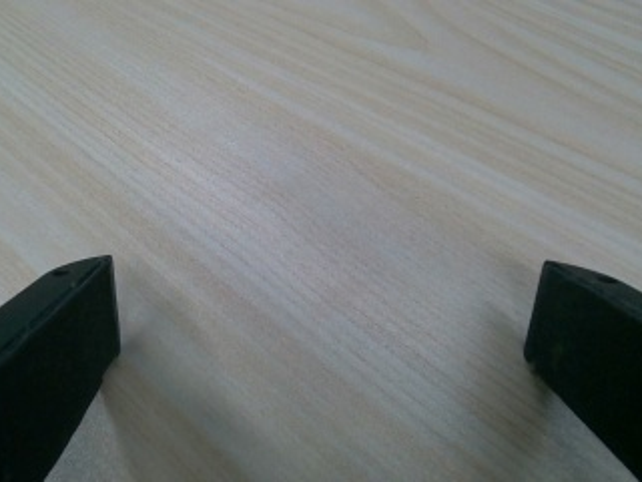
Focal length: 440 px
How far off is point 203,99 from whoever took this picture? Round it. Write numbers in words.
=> Thirteen centimetres.
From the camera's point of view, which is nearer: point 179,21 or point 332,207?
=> Point 332,207.
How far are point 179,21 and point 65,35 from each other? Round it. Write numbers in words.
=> Four centimetres.
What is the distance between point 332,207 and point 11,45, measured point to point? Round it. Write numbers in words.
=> Twelve centimetres.
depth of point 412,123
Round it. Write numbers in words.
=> Thirteen centimetres.
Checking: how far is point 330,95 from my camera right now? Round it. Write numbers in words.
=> Thirteen centimetres.
